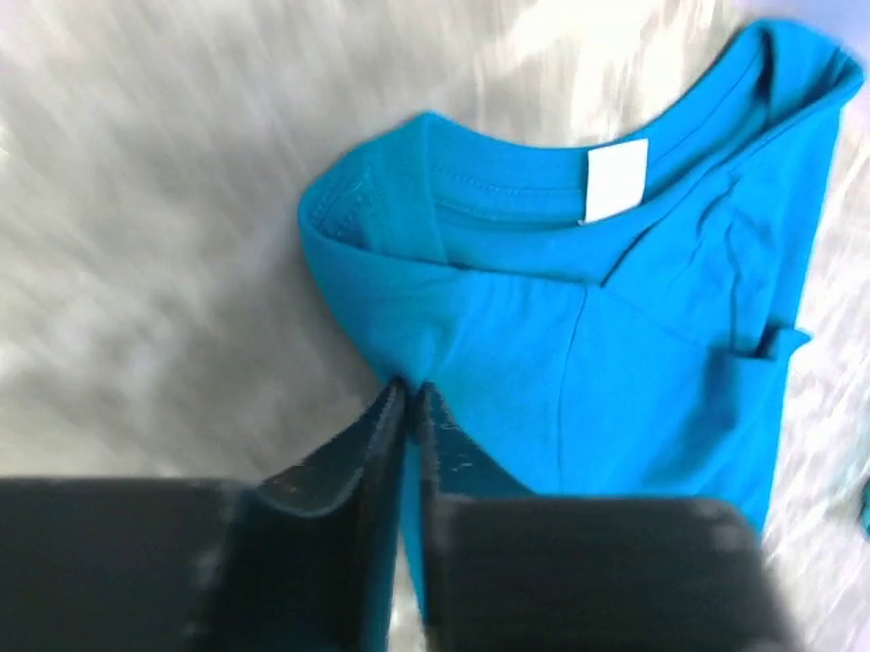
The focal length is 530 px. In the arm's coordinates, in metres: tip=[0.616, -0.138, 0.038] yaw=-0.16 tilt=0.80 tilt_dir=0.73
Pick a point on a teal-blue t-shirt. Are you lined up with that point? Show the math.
Teal-blue t-shirt: pixel (608, 353)
Going straight down, the gripper lands at: (389, 377)
Error right in the picture ≈ 0.094 m
Error up in the picture ≈ -0.008 m (measured in the arm's xy plane; from this camera angle, the point appears above the landing spot)
Picture right, in the arm's axes = (cos(yaw), sin(yaw)) = (cos(-0.16), sin(-0.16)) = (0.987, -0.159)
Picture up, in the arm's axes = (-sin(yaw), cos(yaw)) = (0.159, 0.987)
Move = error right * picture right + error up * picture up = 0.094 * (0.987, -0.159) + (-0.008) * (0.159, 0.987) = (0.092, -0.023) m
Target = tip + move = (0.616, -0.138) + (0.092, -0.023) = (0.708, -0.161) m
Distance to move = sqrt(0.092^2 + (-0.023)^2) = 0.095 m
Lined up (within 0.02 m)? 0.095 >= 0.02, so no
